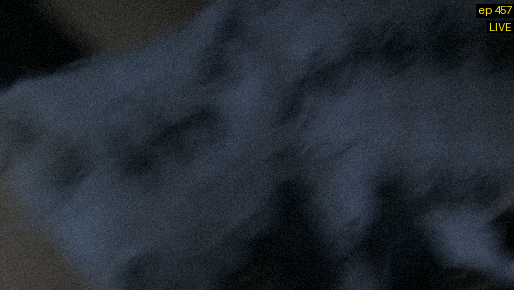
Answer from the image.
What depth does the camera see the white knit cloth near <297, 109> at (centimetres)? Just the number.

8.9

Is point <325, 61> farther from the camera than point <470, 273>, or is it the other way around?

point <325, 61>

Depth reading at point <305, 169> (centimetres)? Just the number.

8.6

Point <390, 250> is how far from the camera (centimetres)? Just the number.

7.2

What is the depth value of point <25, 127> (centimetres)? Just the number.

8.5

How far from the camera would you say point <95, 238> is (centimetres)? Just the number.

8.0

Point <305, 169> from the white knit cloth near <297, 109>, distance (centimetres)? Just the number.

1.2

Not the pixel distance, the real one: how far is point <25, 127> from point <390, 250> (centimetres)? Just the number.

6.9

